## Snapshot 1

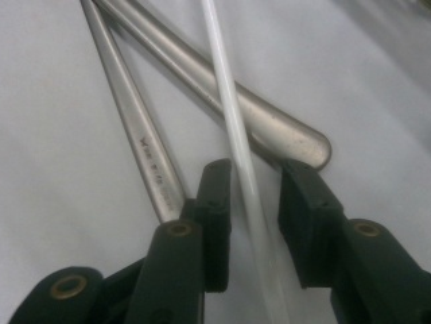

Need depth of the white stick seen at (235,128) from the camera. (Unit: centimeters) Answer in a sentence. The camera sees the white stick seen at (235,128) at a depth of 11.0 centimetres.
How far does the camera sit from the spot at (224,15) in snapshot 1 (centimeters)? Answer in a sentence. Judging by eye, the spot at (224,15) in snapshot 1 is 12.0 centimetres from the camera.
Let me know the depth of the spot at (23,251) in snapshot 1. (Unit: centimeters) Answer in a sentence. The spot at (23,251) in snapshot 1 sits 12.0 centimetres from the camera.
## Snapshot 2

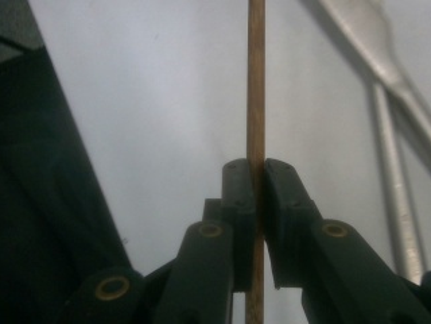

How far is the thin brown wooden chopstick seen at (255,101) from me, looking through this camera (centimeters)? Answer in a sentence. The thin brown wooden chopstick seen at (255,101) sits 8.6 centimetres from the camera.
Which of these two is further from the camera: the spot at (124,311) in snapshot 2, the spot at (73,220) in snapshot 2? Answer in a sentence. Seen from the camera, of the spot at (124,311) in snapshot 2 and the spot at (73,220) in snapshot 2 the further one is the spot at (73,220) in snapshot 2.
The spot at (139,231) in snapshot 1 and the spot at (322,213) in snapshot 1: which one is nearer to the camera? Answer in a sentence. Of the spot at (139,231) in snapshot 1 and the spot at (322,213) in snapshot 1, the lower depth value goes to the spot at (322,213) in snapshot 1.
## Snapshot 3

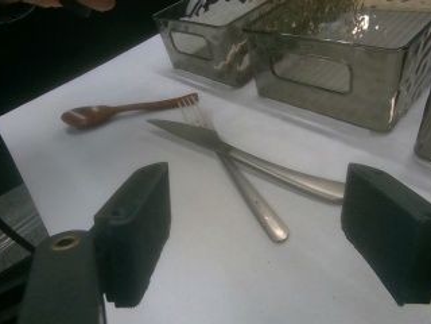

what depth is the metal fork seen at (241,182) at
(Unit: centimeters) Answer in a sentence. The metal fork seen at (241,182) sits 24.4 centimetres from the camera.
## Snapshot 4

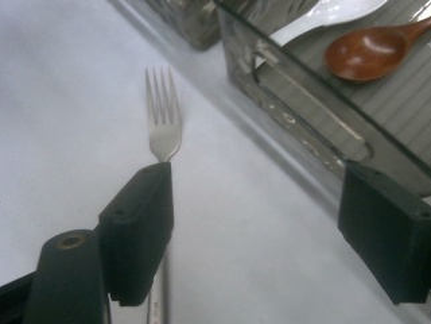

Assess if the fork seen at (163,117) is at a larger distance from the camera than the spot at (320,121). yep
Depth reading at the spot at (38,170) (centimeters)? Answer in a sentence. Seen from the camera, the spot at (38,170) lies at a depth of 22.2 centimetres.
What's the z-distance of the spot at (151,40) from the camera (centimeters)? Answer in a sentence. The spot at (151,40) has a depth from the camera of 24.6 centimetres.
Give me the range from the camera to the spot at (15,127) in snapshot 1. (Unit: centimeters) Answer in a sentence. The z-distance from the camera to the spot at (15,127) in snapshot 1 is 12.5 centimetres.
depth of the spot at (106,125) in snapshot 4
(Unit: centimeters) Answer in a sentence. Judging by eye, the spot at (106,125) in snapshot 4 is 22.7 centimetres from the camera.
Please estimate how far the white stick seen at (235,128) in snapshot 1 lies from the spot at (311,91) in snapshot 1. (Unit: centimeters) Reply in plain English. Straight-line distance, the white stick seen at (235,128) in snapshot 1 to the spot at (311,91) in snapshot 1: 3.5 centimetres.
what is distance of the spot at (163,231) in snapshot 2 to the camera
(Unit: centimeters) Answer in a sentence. From where the picture was taken, the spot at (163,231) in snapshot 2 is about 15.9 centimetres away.
